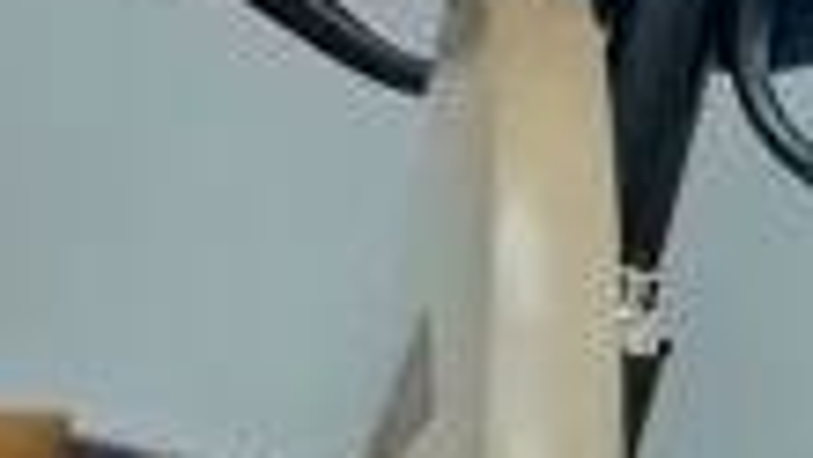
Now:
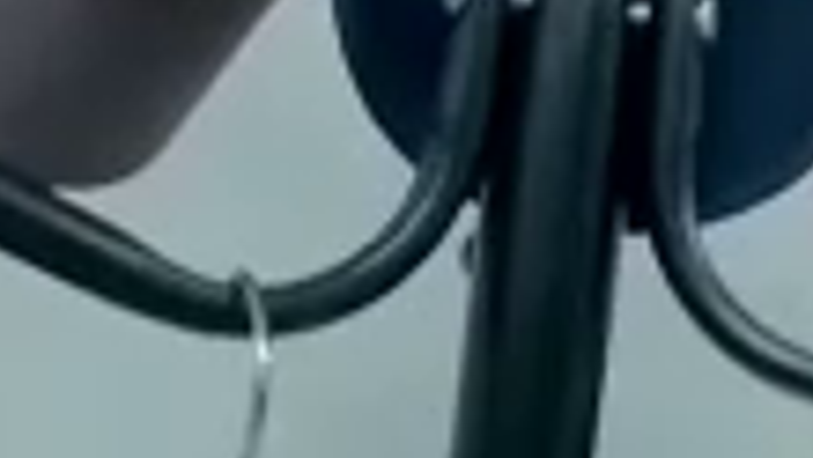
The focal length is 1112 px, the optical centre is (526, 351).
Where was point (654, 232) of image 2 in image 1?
[733, 67]
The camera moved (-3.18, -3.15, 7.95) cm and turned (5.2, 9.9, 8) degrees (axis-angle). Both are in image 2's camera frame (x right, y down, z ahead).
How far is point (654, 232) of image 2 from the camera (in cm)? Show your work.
In image 1: (733, 67)
Lens distortion: too large to triangulate
Depth by eye ≈ 22.7 cm
